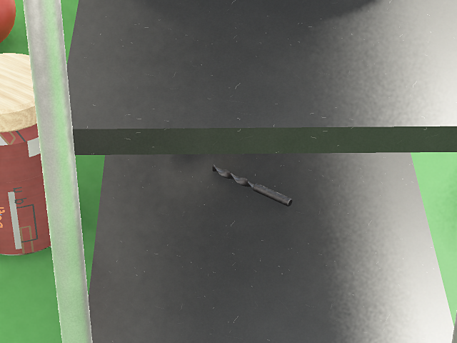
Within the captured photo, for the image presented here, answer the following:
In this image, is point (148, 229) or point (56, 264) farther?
point (148, 229)

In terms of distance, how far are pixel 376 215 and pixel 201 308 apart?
127 millimetres

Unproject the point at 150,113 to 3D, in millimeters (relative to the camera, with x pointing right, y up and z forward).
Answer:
(-34, 25, 499)

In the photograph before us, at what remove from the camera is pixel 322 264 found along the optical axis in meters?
0.64

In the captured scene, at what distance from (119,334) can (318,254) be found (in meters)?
0.12

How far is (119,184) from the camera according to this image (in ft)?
2.28

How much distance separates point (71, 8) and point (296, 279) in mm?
367

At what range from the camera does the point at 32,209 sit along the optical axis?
0.64m

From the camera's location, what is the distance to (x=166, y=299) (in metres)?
0.61

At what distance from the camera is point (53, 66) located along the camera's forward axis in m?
0.46

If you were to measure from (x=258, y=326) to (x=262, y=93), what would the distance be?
0.14 metres

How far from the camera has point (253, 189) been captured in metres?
0.69

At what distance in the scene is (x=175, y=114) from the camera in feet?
1.64

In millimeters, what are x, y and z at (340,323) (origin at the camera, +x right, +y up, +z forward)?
(58, -79, 600)

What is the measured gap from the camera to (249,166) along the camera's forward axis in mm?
710

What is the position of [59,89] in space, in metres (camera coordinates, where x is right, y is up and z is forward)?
(-0.069, 0.033, 0.471)

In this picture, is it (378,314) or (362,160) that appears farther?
(362,160)

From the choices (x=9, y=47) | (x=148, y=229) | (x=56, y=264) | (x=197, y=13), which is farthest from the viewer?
(x=9, y=47)

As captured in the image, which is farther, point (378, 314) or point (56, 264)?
point (378, 314)

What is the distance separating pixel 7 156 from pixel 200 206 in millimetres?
122

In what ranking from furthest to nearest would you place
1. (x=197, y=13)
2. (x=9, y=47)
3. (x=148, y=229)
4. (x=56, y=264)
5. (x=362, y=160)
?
1. (x=9, y=47)
2. (x=362, y=160)
3. (x=148, y=229)
4. (x=197, y=13)
5. (x=56, y=264)

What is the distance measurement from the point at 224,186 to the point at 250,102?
0.19m

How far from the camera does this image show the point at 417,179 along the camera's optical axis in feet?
2.37
